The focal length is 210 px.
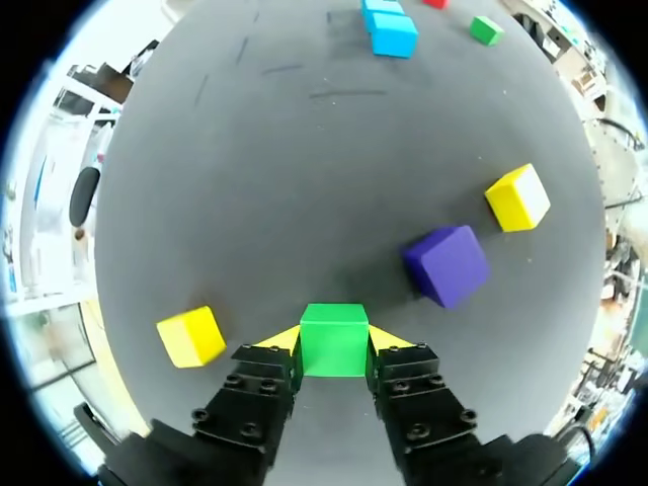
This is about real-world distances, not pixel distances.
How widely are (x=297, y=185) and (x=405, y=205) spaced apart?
6.3 cm

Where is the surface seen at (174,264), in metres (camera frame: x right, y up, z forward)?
(-0.116, -0.013, 0.124)

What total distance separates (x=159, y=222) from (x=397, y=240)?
17.3 centimetres

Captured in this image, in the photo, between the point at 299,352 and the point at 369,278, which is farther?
the point at 369,278

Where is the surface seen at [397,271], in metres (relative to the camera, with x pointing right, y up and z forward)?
(0.036, -0.014, 0.116)

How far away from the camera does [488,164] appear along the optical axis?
111 millimetres

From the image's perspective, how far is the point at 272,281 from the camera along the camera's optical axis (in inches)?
4.73

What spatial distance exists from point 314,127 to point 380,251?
86 mm

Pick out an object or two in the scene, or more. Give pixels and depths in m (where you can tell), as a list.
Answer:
- purple cube [447, 263]: 0.085 m
- yellow cube [518, 197]
- green cube [333, 326]: 0.090 m

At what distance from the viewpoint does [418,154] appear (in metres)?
0.114

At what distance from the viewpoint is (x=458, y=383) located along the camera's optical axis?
0.115 metres

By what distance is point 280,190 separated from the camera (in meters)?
0.119

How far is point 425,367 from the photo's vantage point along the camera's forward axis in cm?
6.6

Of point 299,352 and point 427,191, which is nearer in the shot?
point 299,352

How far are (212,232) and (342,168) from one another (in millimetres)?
91

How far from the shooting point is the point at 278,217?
0.391 ft

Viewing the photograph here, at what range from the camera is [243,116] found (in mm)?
120
